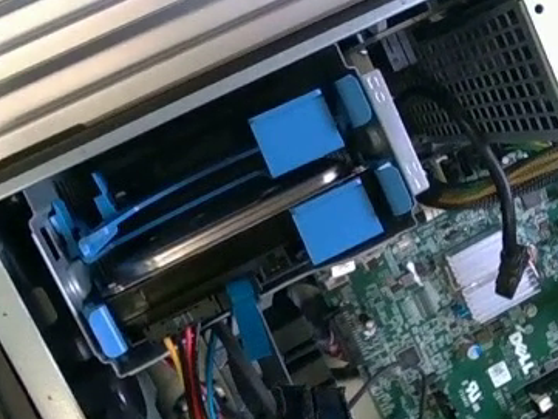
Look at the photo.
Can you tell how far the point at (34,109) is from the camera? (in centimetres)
33.8

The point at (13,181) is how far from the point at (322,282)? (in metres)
0.211

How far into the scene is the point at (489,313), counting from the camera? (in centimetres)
35.6

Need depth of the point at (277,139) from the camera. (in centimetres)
19.8

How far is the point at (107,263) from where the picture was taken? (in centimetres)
22.1

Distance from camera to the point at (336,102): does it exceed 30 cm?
no

